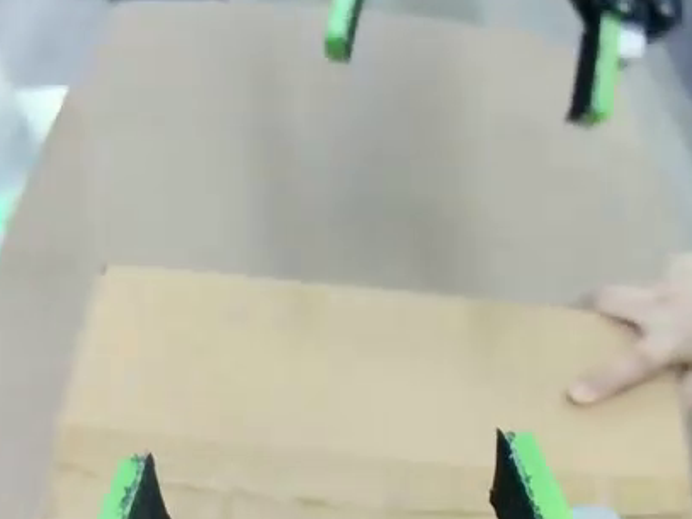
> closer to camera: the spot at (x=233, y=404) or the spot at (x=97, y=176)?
It's the spot at (x=233, y=404).
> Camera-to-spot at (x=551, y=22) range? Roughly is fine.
Roughly 2166mm from the viewpoint.
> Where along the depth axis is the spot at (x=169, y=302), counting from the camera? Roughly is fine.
Depth: 334mm.
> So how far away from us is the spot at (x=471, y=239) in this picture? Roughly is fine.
515mm, roughly.
